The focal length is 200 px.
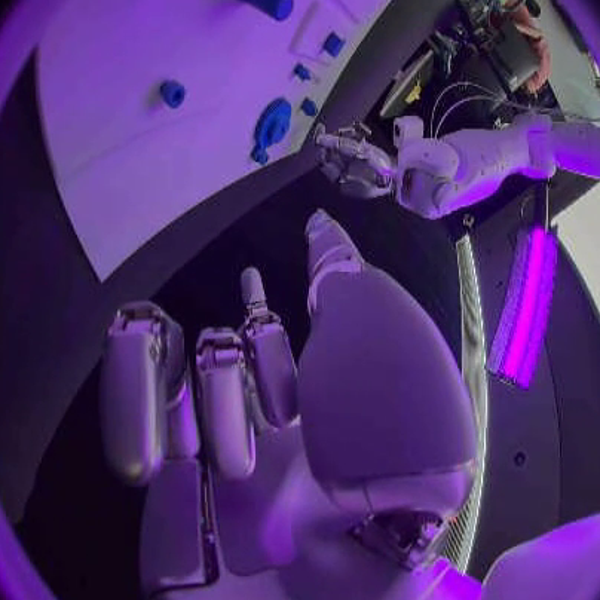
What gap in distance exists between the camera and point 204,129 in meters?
0.15

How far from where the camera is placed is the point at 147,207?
155 mm

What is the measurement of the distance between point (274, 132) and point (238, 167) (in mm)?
62

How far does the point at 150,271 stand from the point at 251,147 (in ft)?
0.63

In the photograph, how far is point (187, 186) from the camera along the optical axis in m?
0.19

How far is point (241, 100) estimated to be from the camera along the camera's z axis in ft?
0.53

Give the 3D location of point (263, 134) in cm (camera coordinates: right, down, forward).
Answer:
(-4.8, -17.1, 22.5)

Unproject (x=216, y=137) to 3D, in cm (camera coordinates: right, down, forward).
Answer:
(-8.9, -13.7, 17.5)

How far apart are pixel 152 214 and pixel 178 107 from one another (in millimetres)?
97

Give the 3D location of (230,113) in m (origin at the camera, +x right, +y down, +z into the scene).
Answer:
(-0.072, -0.153, 0.166)

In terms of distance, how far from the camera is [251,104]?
0.18m

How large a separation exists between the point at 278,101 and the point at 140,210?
0.19 meters

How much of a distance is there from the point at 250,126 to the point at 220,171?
0.189 ft

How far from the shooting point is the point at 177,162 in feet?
0.51

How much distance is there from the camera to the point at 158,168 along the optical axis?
13.8 cm

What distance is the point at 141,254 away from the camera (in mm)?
195

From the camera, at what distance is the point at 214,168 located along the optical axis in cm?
21.1
